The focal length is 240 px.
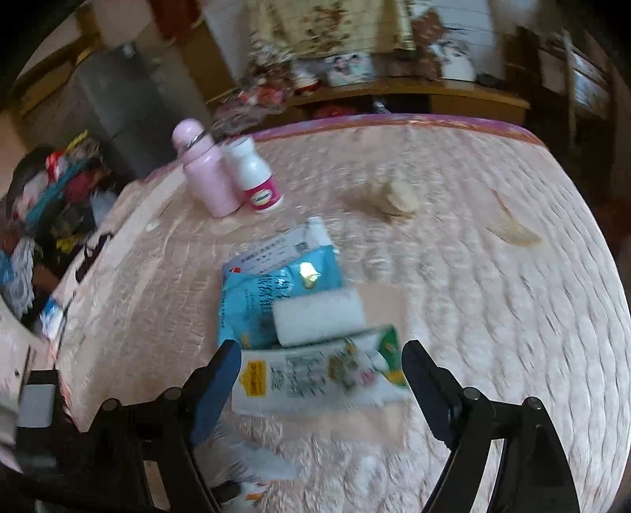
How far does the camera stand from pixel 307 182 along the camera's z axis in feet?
1.166

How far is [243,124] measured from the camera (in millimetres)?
1174

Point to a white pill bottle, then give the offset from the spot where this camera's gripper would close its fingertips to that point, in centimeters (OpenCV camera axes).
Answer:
[256,177], offset (-8.0, -17.1, 16.3)

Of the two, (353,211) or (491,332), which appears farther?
(353,211)

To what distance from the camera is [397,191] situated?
229 millimetres

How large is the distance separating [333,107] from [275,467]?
147.1cm

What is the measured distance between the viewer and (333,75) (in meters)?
1.015

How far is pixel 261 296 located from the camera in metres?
0.191

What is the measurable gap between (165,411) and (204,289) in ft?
0.779

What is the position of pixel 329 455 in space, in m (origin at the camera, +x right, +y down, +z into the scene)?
(0.009, 0.126, 0.142)

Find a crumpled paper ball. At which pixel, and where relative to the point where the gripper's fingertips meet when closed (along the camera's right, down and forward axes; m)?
(390, 198), offset (0.073, -0.120, 0.102)

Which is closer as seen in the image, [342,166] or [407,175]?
[407,175]

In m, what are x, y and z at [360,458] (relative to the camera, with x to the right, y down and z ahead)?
(0.030, 0.125, 0.136)

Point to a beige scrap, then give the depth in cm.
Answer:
(513, 233), 20.3 cm

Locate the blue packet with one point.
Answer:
[275,295]

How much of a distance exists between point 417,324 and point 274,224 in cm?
21.7

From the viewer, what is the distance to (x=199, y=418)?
0.214 feet

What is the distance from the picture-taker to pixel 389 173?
0.316 metres

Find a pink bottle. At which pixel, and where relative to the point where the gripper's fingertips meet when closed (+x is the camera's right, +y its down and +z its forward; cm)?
[204, 173], offset (-16.4, -19.0, 17.1)

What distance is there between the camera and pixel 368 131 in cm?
42.7

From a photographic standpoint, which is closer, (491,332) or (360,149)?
(491,332)

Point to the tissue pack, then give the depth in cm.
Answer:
(315, 378), 14.4 cm

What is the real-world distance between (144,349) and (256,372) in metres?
0.207
